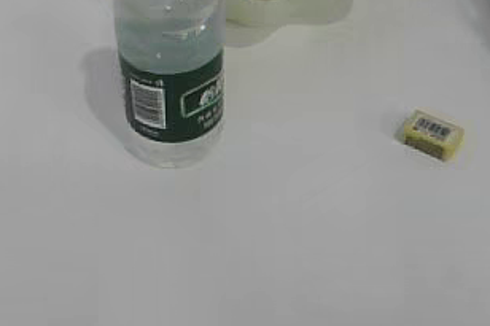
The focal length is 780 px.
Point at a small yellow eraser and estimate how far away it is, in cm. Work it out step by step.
Position in the image: (428, 134)
Endpoints: (404, 123), (458, 147)
Size in the image = sqrt((458 - 404)^2 + (147 - 123)^2) = 59 px
Actual size: about 3.5 cm
Distance from the camera = focal length * actual size / size in the image = 780 * 3.5 / 59 = 46.3 cm
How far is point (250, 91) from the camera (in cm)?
51.6
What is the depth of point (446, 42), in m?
0.54
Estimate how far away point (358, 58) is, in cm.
53.5
